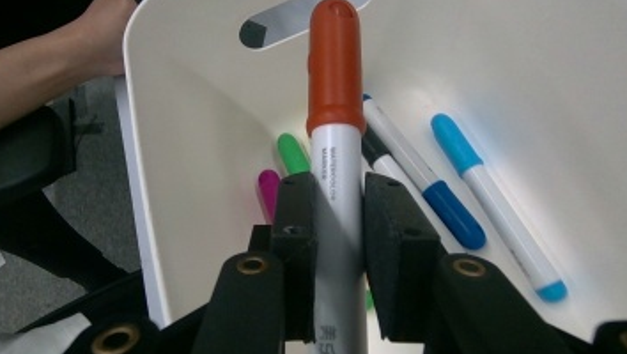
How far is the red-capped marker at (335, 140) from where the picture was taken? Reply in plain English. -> Relative to the camera, the red-capped marker at (335, 140) sits at a depth of 4.4 inches.
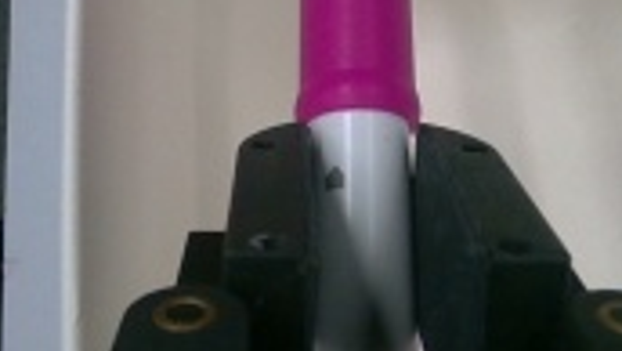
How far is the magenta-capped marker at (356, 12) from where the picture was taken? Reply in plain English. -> Relative to the camera, the magenta-capped marker at (356, 12) sits at a depth of 4.6 inches.
